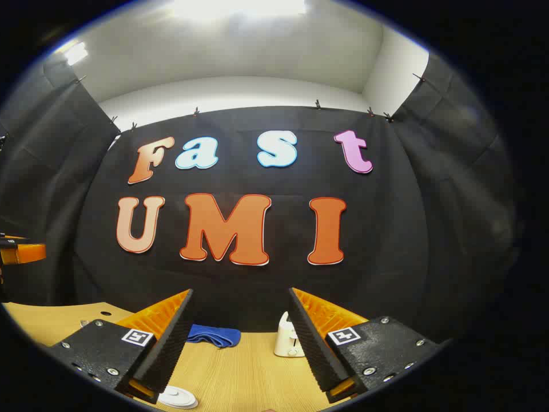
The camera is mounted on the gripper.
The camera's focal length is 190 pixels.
What is the distance between the camera and the white wall at <238, 94>? Roughly is fine. Reply in plain English. Answer: Approximately 1411 millimeters.
hey which is further back, the spot at <201, 133> or the spot at <295, 180>
Reply in plain English. Answer: Probably the spot at <201, 133>.
How much farther than the spot at <244, 330> is the spot at <307, 145> from the camera? Roughly is fine. Reply in plain English. Answer: The spot at <307, 145> is 222 millimeters farther back.
depth check: the spot at <240, 192> vs the spot at <249, 291>, which is farther
Reply in plain English. Answer: It would be the spot at <240, 192>.
If you measured straight from the spot at <244, 330> to the white wall at <238, 94> with a ruler, what would you get? Roughly is fine. Reply in plain English. Answer: Roughly 1956 millimeters in a straight line.
What distance is the spot at <350, 190> from the camera at? Roughly is fine. Reply in plain English. Answer: Maybe 675 millimeters.
